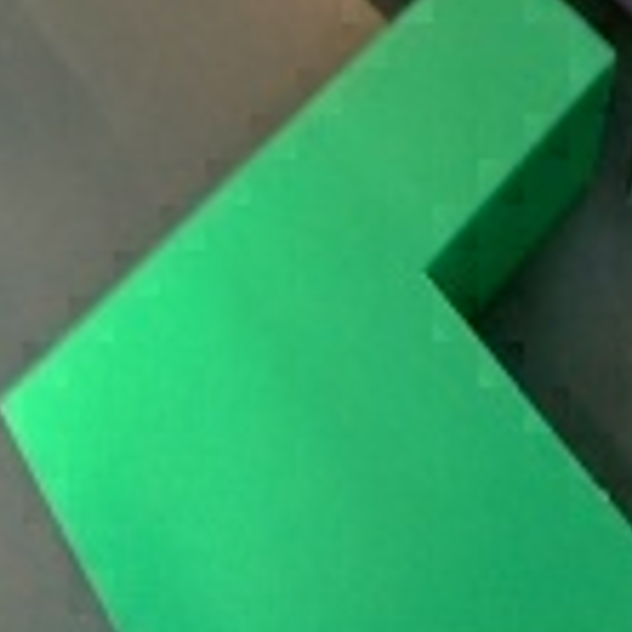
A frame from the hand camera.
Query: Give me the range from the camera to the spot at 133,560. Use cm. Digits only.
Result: 12.2
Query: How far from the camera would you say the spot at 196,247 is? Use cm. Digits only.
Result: 13.7
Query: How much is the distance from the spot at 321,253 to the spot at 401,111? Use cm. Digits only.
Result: 2.3
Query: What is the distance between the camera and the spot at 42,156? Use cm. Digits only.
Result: 18.3
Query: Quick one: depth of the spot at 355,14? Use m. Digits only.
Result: 0.188
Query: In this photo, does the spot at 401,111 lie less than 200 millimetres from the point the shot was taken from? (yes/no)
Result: Yes.
